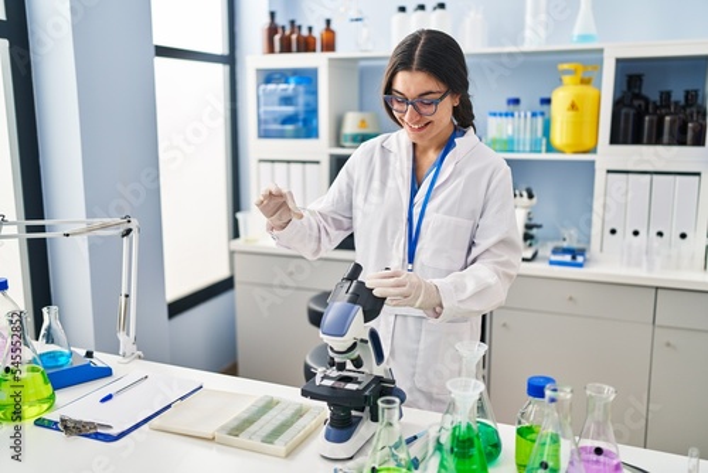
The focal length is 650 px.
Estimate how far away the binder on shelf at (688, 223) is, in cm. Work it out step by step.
Endpoints: (686, 175), (686, 270)
Actual size: about 37.0 cm
Apparent size = 270 - 175 = 95 px
Distance from the camera = focal length * actual size / apparent size = 650 * 37.0 / 95 = 253.2 cm
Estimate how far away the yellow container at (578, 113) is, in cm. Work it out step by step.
Endpoints: (576, 62), (574, 153)
Actual size: about 37.0 cm
Apparent size = sqrt((576 - 574)^2 + (153 - 62)^2) = 91 px
Distance from the camera = focal length * actual size / apparent size = 650 * 37.0 / 91 = 264.3 cm
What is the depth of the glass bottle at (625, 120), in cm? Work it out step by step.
Endpoints: (626, 90), (623, 144)
Actual size: about 21.5 cm
Apparent size = sqrt((626 - 623)^2 + (144 - 90)^2) = 54 px
Distance from the camera = focal length * actual size / apparent size = 650 * 21.5 / 54 = 258.8 cm
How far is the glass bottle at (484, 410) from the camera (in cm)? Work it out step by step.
Endpoints: (470, 341), (491, 465)
Actual size: about 22.8 cm
Apparent size = sqrt((491 - 470)^2 + (465 - 341)^2) = 126 px
Distance from the camera = focal length * actual size / apparent size = 650 * 22.8 / 126 = 117.6 cm
